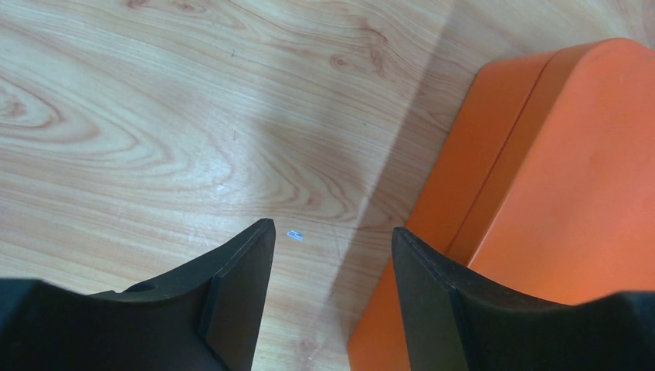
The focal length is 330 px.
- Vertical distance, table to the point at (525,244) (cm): 6.7
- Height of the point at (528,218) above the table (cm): 6.7
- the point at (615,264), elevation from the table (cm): 6.6
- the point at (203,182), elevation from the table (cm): 0.0
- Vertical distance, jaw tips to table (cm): 3.6
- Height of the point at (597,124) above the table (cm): 6.8
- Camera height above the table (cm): 17.5
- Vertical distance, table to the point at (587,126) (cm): 6.7
